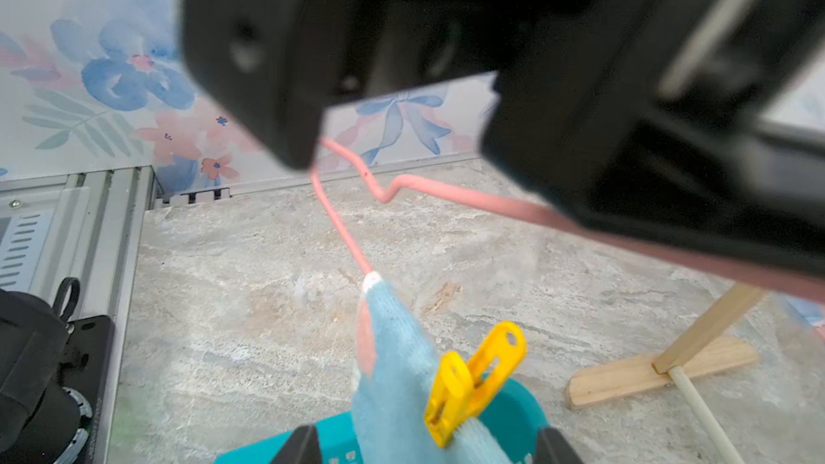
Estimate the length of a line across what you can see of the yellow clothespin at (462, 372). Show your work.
Physical span ≈ 2.0 cm
Endpoints: (444, 355), (492, 399)
Apparent span = √((492 − 444)² + (399 − 355)²) = 65 px
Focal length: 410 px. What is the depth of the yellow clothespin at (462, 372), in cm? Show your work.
Distance = focal length × physical span / apparent span = 410 × 2.0 / 65 = 12.6 cm
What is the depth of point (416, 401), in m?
0.16
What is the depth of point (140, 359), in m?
0.38
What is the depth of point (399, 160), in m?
0.67
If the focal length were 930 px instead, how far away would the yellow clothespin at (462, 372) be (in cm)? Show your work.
Distance = focal length × physical span / apparent span = 930 × 2.0 / 65 = 28.6 cm
